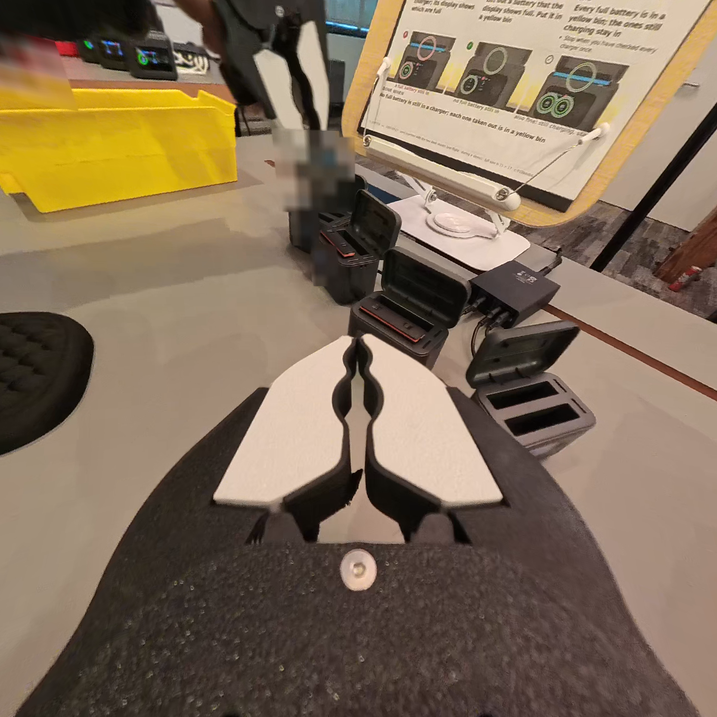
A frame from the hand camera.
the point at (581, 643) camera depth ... 4.2 centimetres
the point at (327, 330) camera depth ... 29.7 centimetres
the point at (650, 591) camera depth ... 18.0 centimetres
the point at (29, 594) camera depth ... 14.6 centimetres
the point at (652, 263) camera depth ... 216.7 centimetres
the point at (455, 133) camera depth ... 33.8 centimetres
